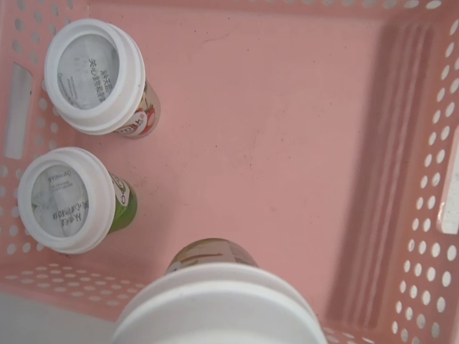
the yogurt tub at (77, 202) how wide 7.4 centimeters
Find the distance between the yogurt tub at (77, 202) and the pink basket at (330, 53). 23.3 centimeters
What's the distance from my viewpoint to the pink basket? 24.8 centimeters
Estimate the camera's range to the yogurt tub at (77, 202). 21.6 centimeters
